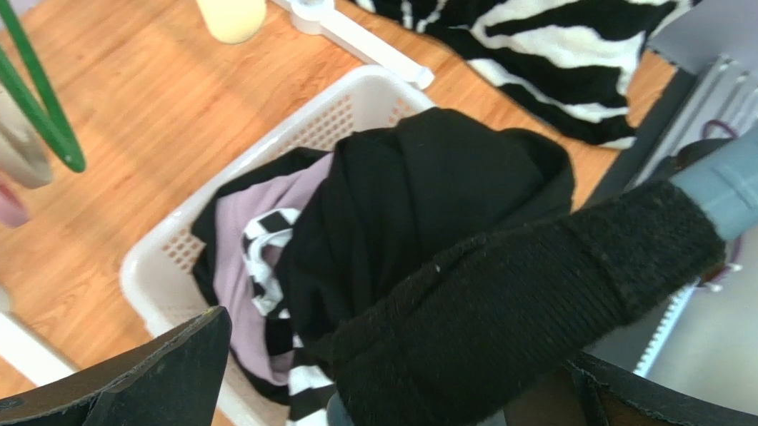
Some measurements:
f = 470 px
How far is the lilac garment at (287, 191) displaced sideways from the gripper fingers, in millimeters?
66mm to the left
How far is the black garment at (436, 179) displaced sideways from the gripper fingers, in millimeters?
49mm to the right
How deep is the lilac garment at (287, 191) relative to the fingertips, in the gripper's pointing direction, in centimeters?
approximately 22.2cm
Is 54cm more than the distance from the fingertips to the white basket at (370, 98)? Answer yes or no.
yes
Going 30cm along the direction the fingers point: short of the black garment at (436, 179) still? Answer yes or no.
no
